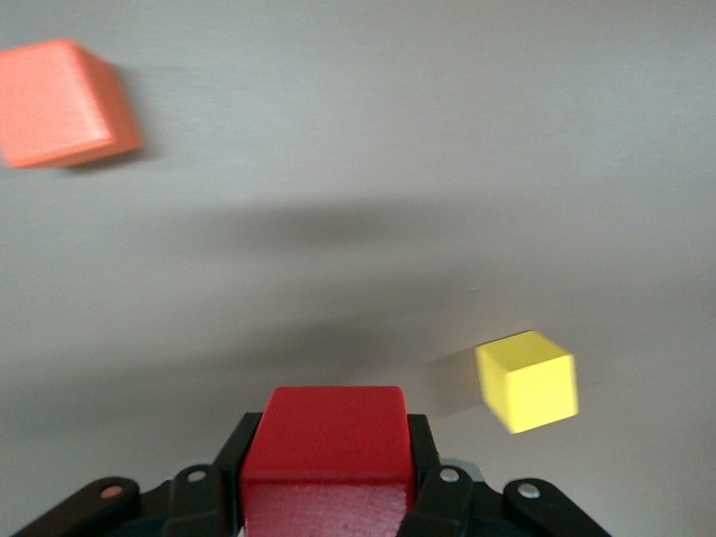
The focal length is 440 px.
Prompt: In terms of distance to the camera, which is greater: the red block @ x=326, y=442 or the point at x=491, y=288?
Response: point at x=491, y=288

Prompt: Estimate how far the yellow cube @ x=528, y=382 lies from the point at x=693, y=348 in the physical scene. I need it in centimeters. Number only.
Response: 19.1

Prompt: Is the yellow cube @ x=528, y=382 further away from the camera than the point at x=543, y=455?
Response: No.

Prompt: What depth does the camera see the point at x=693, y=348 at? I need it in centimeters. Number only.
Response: 37.8

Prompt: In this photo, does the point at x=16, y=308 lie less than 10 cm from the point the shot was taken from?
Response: No.

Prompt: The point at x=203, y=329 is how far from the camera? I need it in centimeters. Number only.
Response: 30.2

